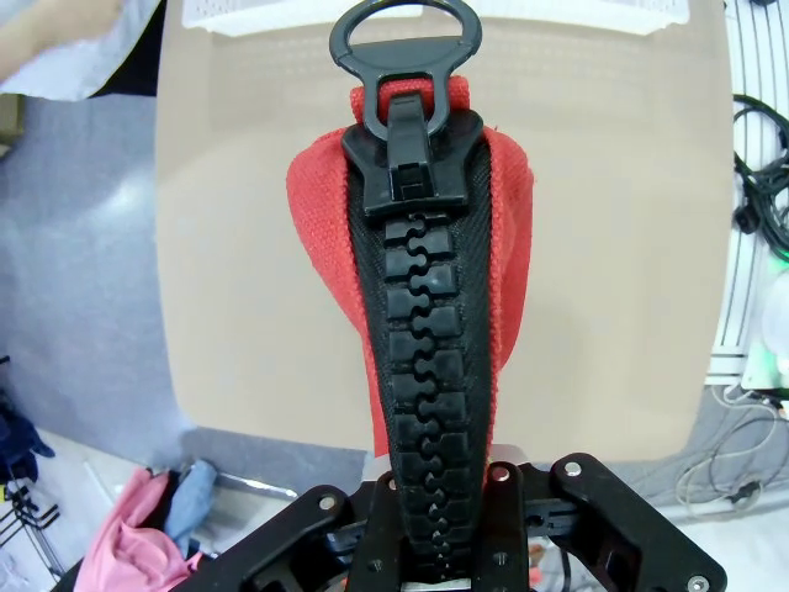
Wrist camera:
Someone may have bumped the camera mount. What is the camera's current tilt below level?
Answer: 74 degrees
